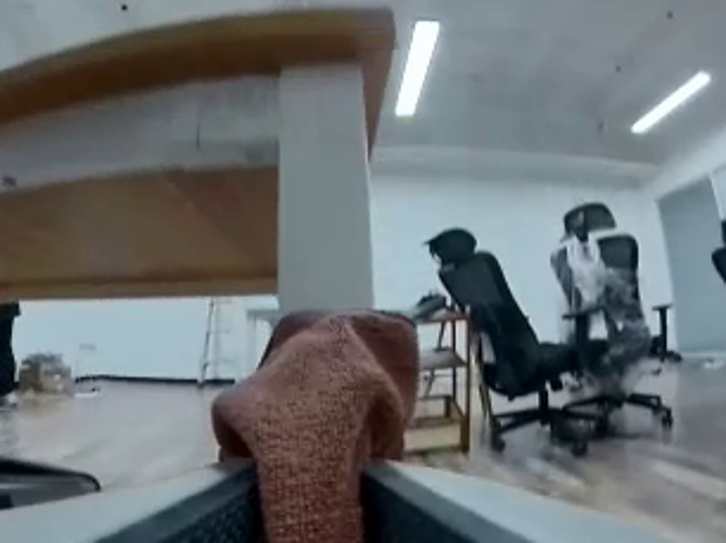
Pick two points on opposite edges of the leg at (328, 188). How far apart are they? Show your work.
Actual size ≈ 5.0 cm
Endpoints: (278, 188), (368, 188)
Apparent size = 368 - 278 = 90 px
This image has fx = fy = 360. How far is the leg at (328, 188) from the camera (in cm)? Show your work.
Distance from the camera = focal length · actual size / apparent size = 360 · 5.0 / 90 = 20.0 cm
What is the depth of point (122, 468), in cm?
132.7
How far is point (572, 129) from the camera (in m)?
4.065
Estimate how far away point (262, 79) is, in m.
0.203
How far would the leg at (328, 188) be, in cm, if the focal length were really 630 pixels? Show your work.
Distance from the camera = focal length · actual size / apparent size = 630 · 5.0 / 90 = 35.0 cm
